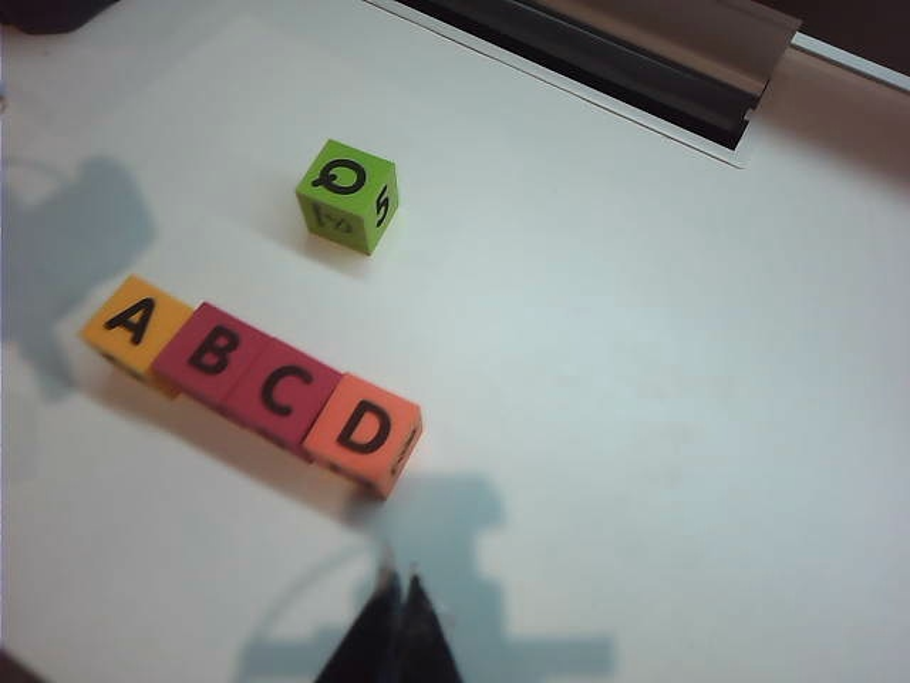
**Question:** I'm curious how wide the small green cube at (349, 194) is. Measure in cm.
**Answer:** 7.2 cm

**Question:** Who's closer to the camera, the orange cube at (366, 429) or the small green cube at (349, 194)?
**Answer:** the orange cube

